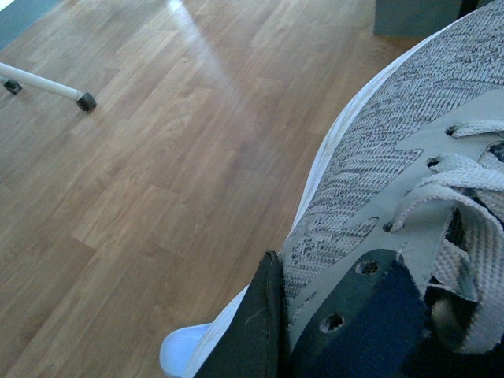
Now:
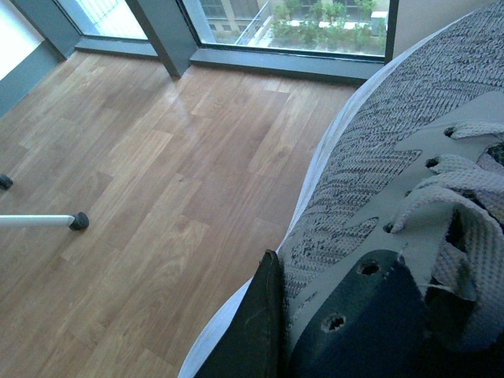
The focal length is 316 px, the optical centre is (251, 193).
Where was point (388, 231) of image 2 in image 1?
on the gripper
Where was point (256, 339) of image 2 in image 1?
on the gripper
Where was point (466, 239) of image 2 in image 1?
on the gripper
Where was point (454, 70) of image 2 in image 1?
moved
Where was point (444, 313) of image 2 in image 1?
on the gripper
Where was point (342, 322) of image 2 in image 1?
on the gripper
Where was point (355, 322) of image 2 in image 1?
on the gripper
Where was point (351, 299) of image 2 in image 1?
on the gripper
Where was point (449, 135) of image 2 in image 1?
on the gripper
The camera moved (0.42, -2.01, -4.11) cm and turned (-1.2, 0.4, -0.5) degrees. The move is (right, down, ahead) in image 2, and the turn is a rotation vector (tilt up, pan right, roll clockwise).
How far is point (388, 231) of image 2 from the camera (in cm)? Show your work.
In image 1: it moves with the camera, so can't triangulate
Depth by eye ~ 7.8 cm
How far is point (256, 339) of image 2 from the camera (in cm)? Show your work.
In image 1: it moves with the camera, so can't triangulate
Depth by eye ~ 6.3 cm
